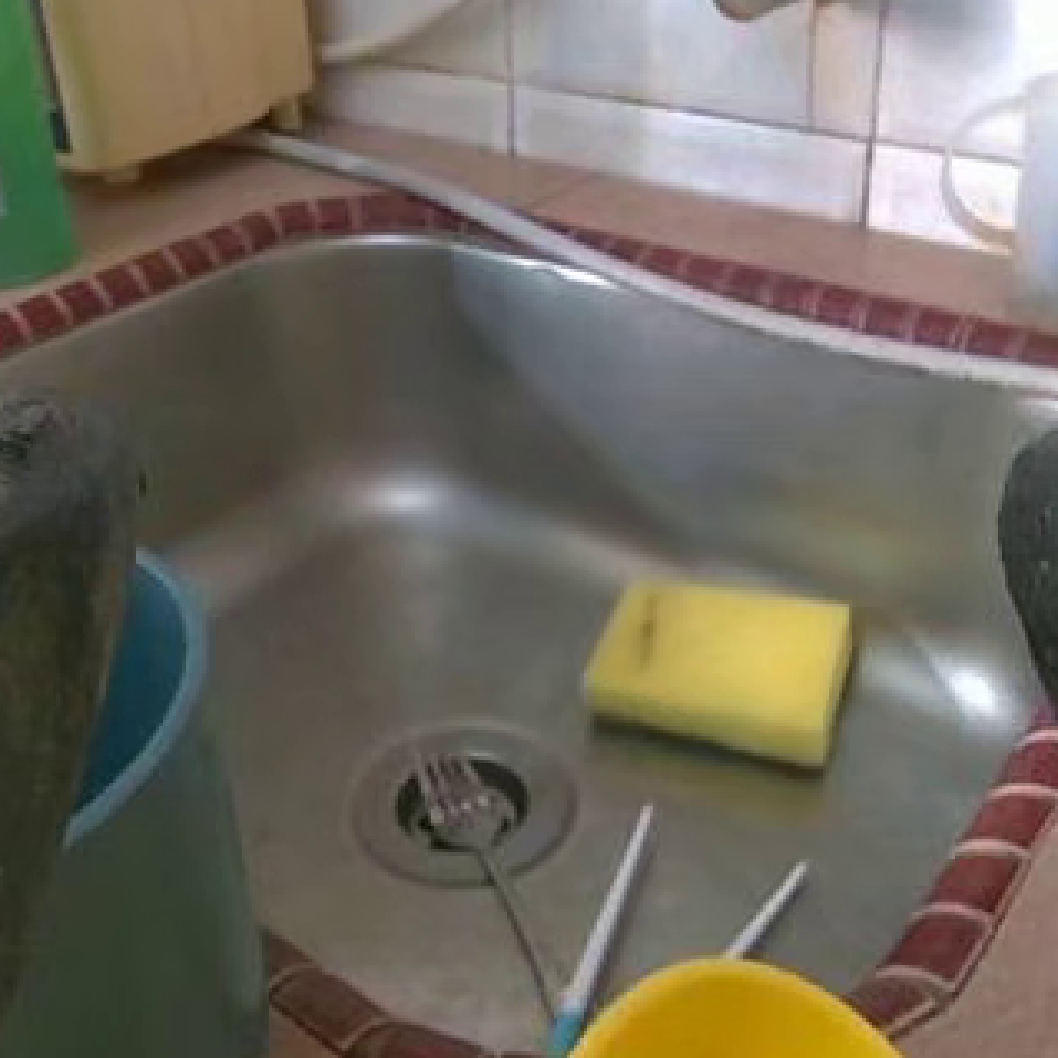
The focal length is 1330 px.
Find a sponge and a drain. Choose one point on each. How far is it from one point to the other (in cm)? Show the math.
Sponge: at (741, 668), depth ≈ 51.7 cm
Drain: at (389, 817), depth ≈ 50.5 cm
Difference across the image ≈ 14.6 cm
Depth difference = 51.7 - 50.5 = 1.2 cm
Total distance = √(difference across the image² + depth difference²) = √(14.6² + 1.2²) = 14.6 cm
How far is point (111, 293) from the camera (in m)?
0.56
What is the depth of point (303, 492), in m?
0.64
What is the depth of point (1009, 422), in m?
0.45
